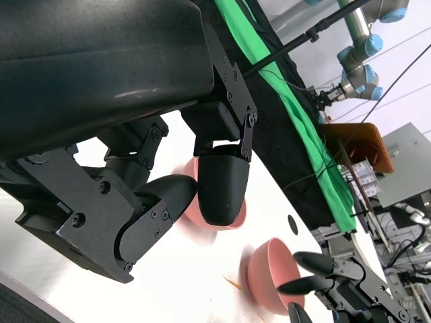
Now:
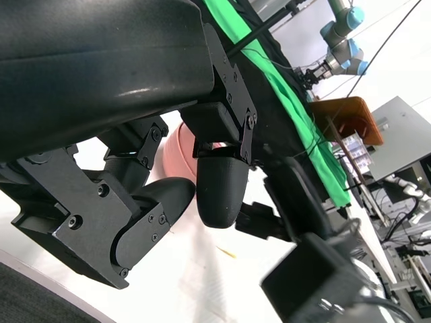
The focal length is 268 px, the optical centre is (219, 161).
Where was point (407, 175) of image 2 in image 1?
[414, 202]
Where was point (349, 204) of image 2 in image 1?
[355, 231]
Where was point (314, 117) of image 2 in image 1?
[325, 139]
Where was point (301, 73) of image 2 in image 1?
[314, 92]
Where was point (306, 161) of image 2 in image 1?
[314, 185]
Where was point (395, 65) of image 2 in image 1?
[410, 91]
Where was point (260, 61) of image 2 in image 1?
[277, 83]
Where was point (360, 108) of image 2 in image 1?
[372, 134]
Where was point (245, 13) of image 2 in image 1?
[264, 33]
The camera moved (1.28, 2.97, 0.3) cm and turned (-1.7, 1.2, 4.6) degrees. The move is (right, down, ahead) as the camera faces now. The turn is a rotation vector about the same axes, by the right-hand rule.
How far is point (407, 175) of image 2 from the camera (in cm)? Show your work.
Same point in image 1: (414, 202)
Lens distortion: small
With the camera's turn undone = (414, 202) rotated by (1.7, -1.2, -4.6) degrees = (407, 178)
Disparity in y = 178 - 175 = 3 px, too small to triangulate
Estimated depth ≈ 272.3 cm
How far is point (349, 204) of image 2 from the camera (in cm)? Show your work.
Same point in image 1: (355, 231)
Lens distortion: small
With the camera's turn undone = (355, 231) rotated by (1.7, -1.2, -4.6) degrees = (352, 211)
Disparity in y = 211 - 204 = 7 px, too small to triangulate
Estimated depth ≈ 113.1 cm
